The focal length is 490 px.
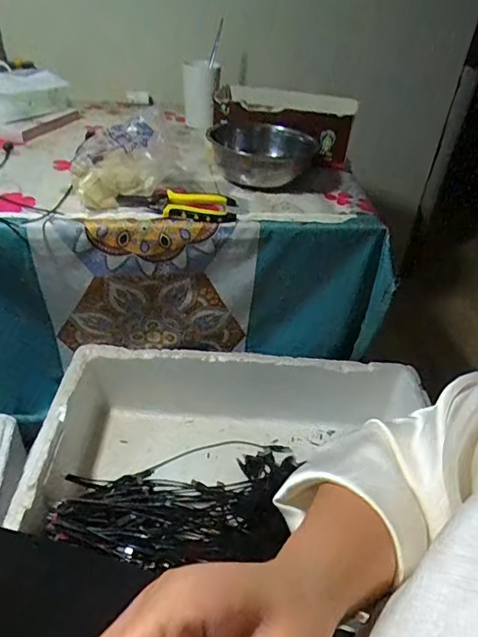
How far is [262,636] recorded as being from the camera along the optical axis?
0.178m

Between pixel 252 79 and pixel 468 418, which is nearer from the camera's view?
pixel 468 418

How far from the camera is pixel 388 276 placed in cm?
75.4

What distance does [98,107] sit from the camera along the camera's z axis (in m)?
1.015

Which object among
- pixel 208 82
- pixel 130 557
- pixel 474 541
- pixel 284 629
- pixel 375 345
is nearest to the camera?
pixel 284 629

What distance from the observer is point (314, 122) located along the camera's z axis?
802 mm

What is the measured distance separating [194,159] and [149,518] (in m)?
0.577

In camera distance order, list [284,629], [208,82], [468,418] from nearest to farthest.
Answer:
[284,629] < [468,418] < [208,82]

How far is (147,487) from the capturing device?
27.43 inches

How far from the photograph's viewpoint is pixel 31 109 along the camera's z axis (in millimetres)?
883

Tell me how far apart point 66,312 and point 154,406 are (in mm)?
233

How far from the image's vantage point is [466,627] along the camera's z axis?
8.14 inches

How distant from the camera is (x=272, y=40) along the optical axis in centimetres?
78.6

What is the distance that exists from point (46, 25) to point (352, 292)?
899mm

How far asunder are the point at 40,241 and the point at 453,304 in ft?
2.035

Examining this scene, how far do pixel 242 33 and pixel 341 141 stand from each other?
0.836 ft

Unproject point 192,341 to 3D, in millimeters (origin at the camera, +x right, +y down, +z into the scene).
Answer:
(-78, 38, 833)

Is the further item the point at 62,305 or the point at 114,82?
the point at 114,82

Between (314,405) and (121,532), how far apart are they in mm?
399

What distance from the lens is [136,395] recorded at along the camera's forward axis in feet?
2.813

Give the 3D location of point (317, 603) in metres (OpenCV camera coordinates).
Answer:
(0.033, 0.120, 0.206)

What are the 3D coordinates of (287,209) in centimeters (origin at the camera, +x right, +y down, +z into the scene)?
(7.4, -16.5, 74.5)

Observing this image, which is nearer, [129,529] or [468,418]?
[468,418]
